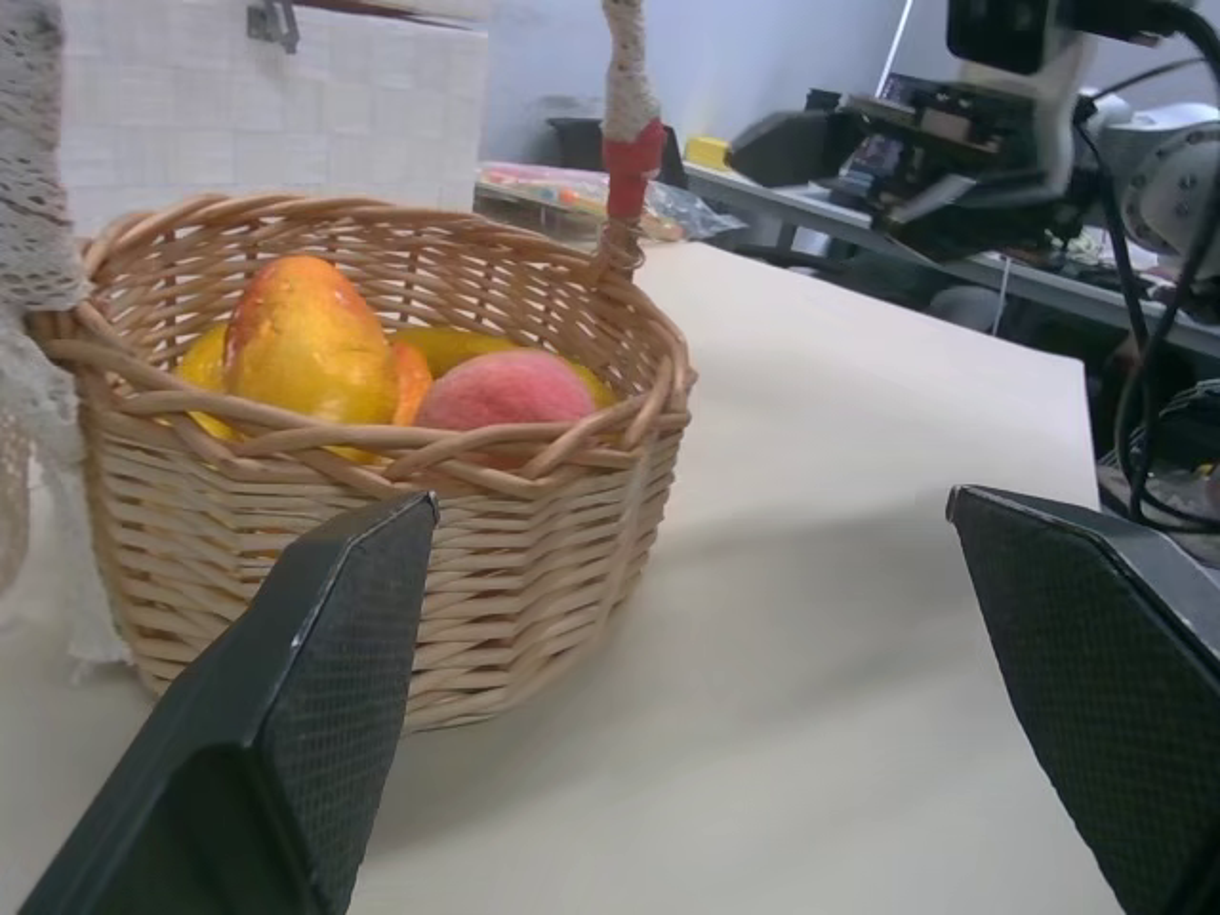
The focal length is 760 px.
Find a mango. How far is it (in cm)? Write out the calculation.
Location: (309, 340)
Endpoints: (236, 315), (393, 359)
Size in pixels = √((393 − 236)² + (359 − 315)²) = 163 px
Real size ≈ 5.2 cm
Depth = focal length × real size / size in pixels = 760 × 5.2 / 163 = 24.2 cm
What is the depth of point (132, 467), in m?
0.175
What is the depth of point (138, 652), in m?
0.207
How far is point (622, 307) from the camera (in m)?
0.305
